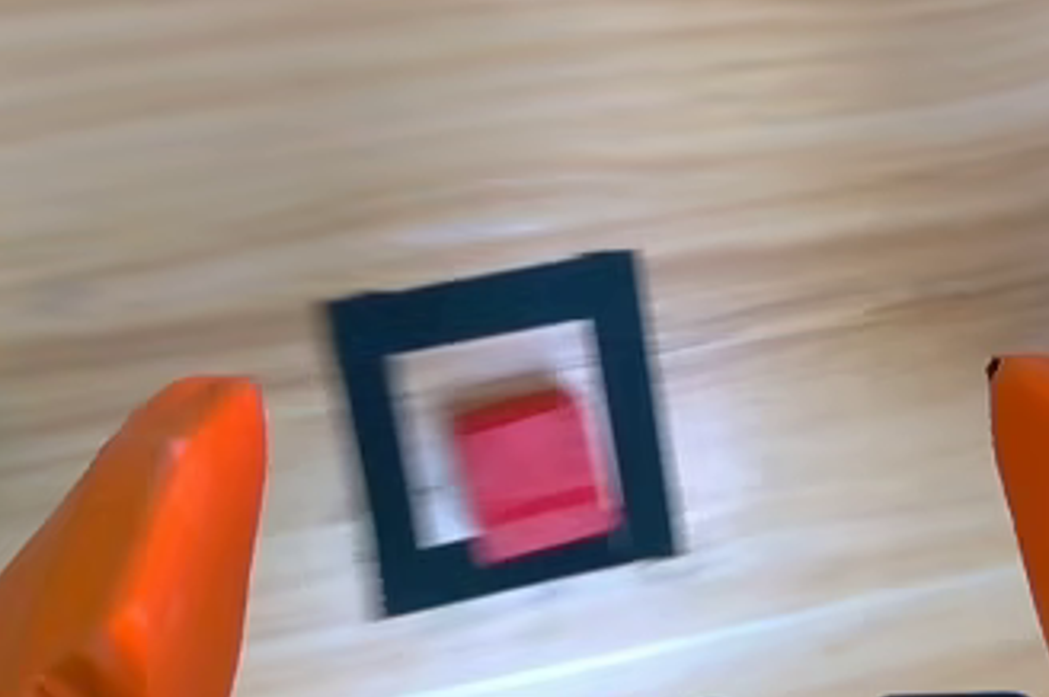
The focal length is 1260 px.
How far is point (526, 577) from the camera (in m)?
0.406
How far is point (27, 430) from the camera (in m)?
0.382
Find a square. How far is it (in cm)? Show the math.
Location: (375, 330)
Edges: (479, 278), (539, 579)
Apparent span = √((539 - 479)² + (579 - 278)²) = 307 px
Actual span ≈ 9.9 cm
Depth = focal length × actual span / apparent span = 1260 × 9.9 / 307 = 40.6 cm
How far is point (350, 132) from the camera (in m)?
0.387
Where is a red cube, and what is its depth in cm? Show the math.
Location: (526, 446)
Edges: (509, 396), (548, 548)
Apparent span = √((548 - 509)² + (548 - 396)²) = 157 px
Actual span ≈ 4.9 cm
Depth = focal length × actual span / apparent span = 1260 × 4.9 / 157 = 39.3 cm
